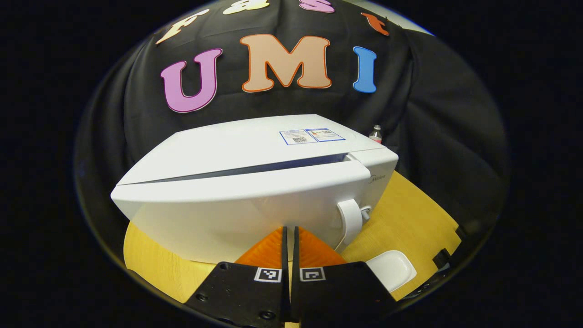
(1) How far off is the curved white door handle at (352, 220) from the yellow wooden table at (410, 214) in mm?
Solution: 370 mm
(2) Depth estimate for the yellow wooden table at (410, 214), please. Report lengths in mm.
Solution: 313 mm
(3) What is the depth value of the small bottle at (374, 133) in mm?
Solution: 517 mm
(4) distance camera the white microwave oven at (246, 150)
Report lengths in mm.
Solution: 164 mm
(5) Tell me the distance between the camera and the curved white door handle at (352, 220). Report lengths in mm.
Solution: 132 mm
